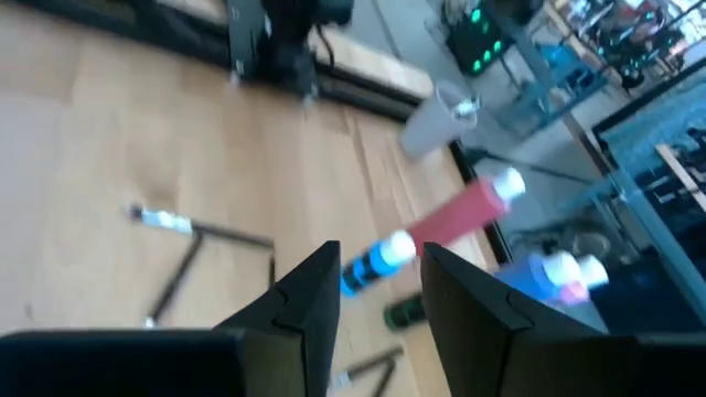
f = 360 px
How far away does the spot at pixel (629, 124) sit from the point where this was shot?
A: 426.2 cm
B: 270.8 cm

A

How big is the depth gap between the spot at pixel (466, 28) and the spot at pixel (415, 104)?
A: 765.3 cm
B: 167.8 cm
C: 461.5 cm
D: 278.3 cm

D

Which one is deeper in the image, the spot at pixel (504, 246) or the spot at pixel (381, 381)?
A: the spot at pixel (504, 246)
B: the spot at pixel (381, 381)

A

